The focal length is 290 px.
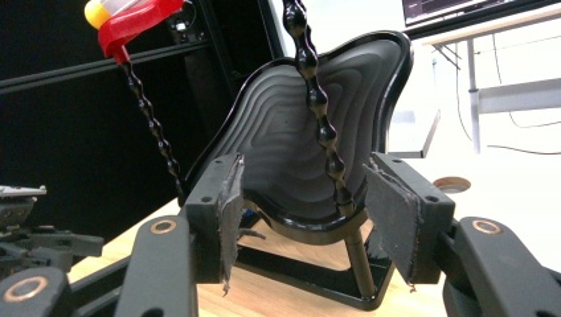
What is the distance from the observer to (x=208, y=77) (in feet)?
5.258

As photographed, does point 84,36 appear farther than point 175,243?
Yes

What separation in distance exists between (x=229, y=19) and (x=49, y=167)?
3.588 ft

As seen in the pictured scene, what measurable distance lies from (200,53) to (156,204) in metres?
0.835

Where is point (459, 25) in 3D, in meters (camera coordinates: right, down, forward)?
(0.574, -0.423, 0.910)

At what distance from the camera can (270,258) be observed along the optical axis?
0.367 metres

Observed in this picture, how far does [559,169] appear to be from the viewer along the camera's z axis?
373 millimetres

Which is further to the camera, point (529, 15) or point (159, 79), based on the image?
point (159, 79)

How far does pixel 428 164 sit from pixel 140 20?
0.456 metres

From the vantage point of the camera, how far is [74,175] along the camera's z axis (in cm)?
105.7

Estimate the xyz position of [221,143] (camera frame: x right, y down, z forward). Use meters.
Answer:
(-0.088, -0.022, 0.433)

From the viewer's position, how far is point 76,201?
3.458 ft

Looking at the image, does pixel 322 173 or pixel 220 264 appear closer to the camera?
pixel 220 264

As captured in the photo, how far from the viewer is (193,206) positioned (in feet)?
0.239

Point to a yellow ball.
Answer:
[95, 11]

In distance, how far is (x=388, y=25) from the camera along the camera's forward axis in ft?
4.980

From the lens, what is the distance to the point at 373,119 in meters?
0.291

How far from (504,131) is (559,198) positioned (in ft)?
6.007
